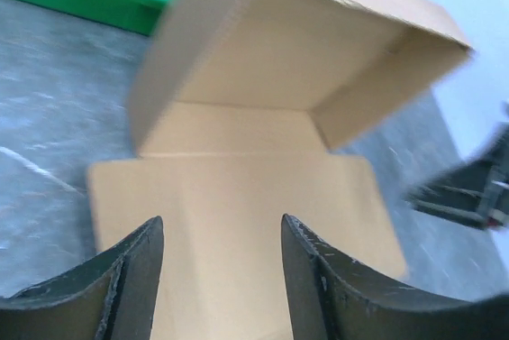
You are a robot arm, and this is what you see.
Input: Say whether the arm needs to shift left or right to align with the paper box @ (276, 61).
Output: right
Input: If we only count the gripper's forward direction, how far is the paper box from the fingertips (centimetres)? Just the number.
Output: 22.8
